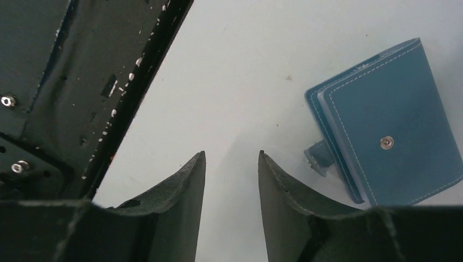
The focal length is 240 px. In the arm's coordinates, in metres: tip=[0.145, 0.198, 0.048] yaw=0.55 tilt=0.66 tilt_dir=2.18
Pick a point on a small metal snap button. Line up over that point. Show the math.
Small metal snap button: pixel (386, 143)
Where the gripper would land: (233, 140)
Offset right in the picture ~ 0.103 m
Offset up in the picture ~ 0.007 m
Picture right, in the arm's axes = (cos(yaw), sin(yaw)) = (cos(0.55), sin(0.55)) = (0.853, 0.523)
Picture up, in the arm's axes = (-sin(yaw), cos(yaw)) = (-0.523, 0.853)
Move = offset right * picture right + offset up * picture up = 0.103 * (0.853, 0.523) + 0.007 * (-0.523, 0.853) = (0.084, 0.060) m
New position = tip + move = (0.145, 0.198) + (0.084, 0.060) = (0.229, 0.258) m
Distance to move = sqrt(0.084**2 + 0.060**2) = 0.103 m
Lined up already (within 0.02 m)? 0.103 >= 0.02, so no
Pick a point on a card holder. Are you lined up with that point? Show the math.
Card holder: pixel (377, 107)
Where the gripper would land: (233, 140)
Offset right in the picture ~ 0.094 m
Offset up in the picture ~ 0.030 m
Picture right, in the arm's axes = (cos(yaw), sin(yaw)) = (cos(0.55), sin(0.55)) = (0.853, 0.523)
Picture up, in the arm's axes = (-sin(yaw), cos(yaw)) = (-0.523, 0.853)
Move = offset right * picture right + offset up * picture up = 0.094 * (0.853, 0.523) + 0.030 * (-0.523, 0.853) = (0.064, 0.075) m
New position = tip + move = (0.145, 0.198) + (0.064, 0.075) = (0.209, 0.273) m
Distance to move = sqrt(0.064**2 + 0.075**2) = 0.099 m
Lined up (within 0.02 m)? 0.099 >= 0.02, so no
